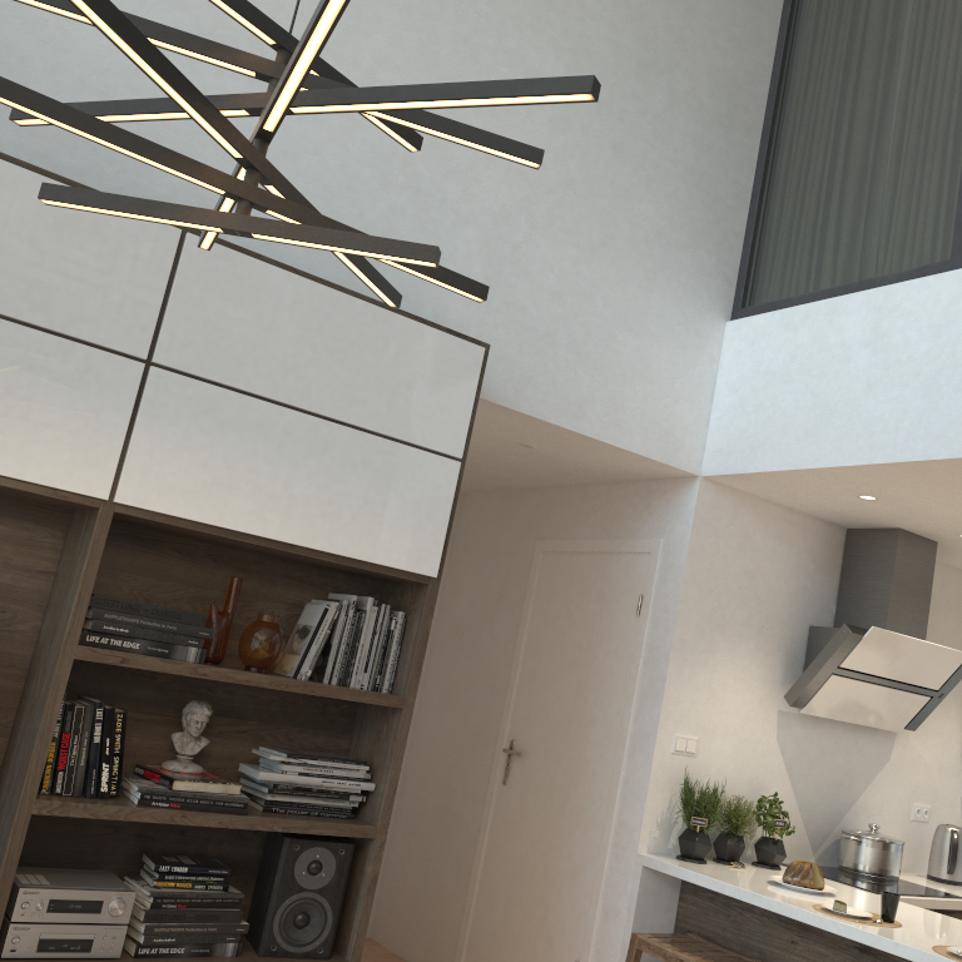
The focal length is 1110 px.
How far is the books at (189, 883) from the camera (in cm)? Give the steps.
Edge pixels: (140, 878), (228, 891)
Actual size ≈ 25.6 cm
Size in pixels = √((228 − 140)² + (891 − 878)²) = 89 px
Depth = focal length × actual size ÷ size in pixels = 1110 × 25.6 ÷ 89 = 319.3 cm
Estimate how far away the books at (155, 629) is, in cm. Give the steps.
Edge pixels: (85, 618), (210, 640)
Actual size ≈ 36.0 cm
Size in pixels = √((210 − 85)² + (640 − 618)²) = 127 px
Depth = focal length × actual size ÷ size in pixels = 1110 × 36.0 ÷ 127 = 314.6 cm
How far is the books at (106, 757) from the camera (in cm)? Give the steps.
Edge pixels: (108, 705), (100, 798)
Actual size ≈ 25.7 cm
Size in pixels = √((108 − 100)² + (798 − 705)²) = 93 px
Depth = focal length × actual size ÷ size in pixels = 1110 × 25.7 ÷ 93 = 306.7 cm
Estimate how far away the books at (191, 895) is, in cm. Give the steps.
Edge pixels: (126, 883), (243, 894)
Actual size ≈ 33.6 cm
Size in pixels = √((243 − 126)² + (894 − 883)²) = 118 px
Depth = focal length × actual size ÷ size in pixels = 1110 × 33.6 ÷ 118 = 316.1 cm
